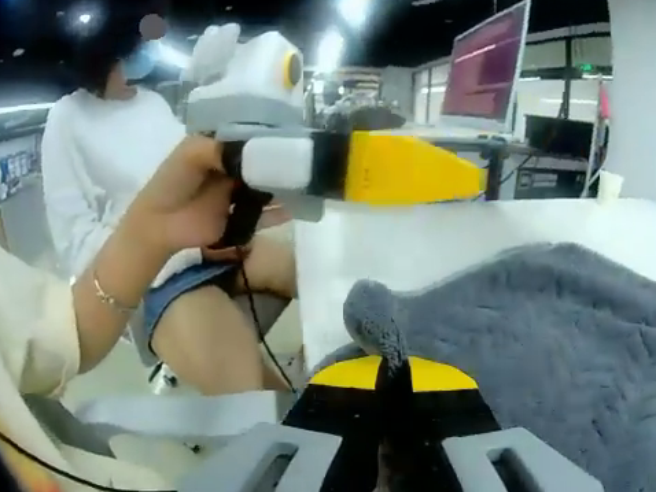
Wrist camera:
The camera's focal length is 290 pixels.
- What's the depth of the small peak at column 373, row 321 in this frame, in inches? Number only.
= 5.0
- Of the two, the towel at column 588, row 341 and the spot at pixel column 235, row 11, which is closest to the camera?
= towel at column 588, row 341
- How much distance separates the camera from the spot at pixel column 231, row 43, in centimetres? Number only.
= 14.7
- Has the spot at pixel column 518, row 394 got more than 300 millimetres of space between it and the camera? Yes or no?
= no
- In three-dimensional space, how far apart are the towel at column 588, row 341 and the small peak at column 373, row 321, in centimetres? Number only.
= 16.3
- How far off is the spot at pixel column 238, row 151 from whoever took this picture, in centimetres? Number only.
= 13.5
